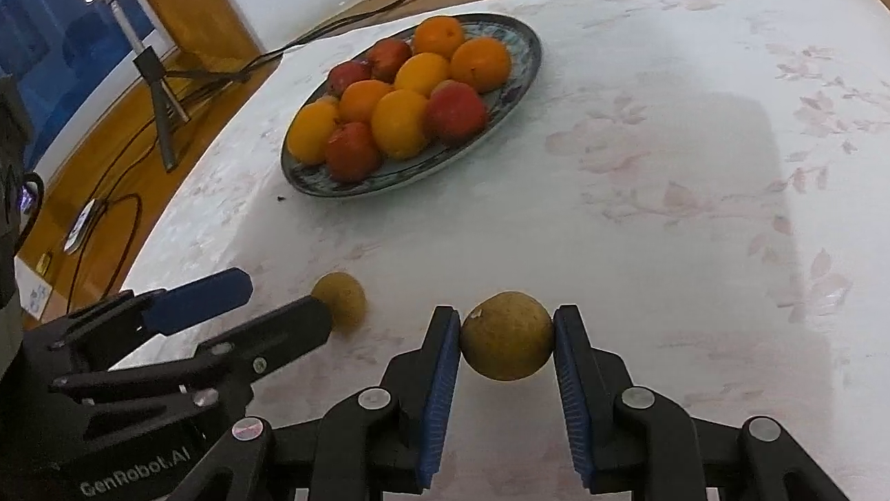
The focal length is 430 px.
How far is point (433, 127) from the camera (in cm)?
19.6
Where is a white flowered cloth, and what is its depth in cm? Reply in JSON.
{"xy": [769, 208], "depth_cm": 14.7}
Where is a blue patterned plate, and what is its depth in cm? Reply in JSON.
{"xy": [521, 40], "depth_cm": 25.0}
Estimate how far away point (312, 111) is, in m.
0.23
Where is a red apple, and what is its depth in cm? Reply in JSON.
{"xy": [456, 114], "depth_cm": 18.9}
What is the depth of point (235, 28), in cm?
43.3
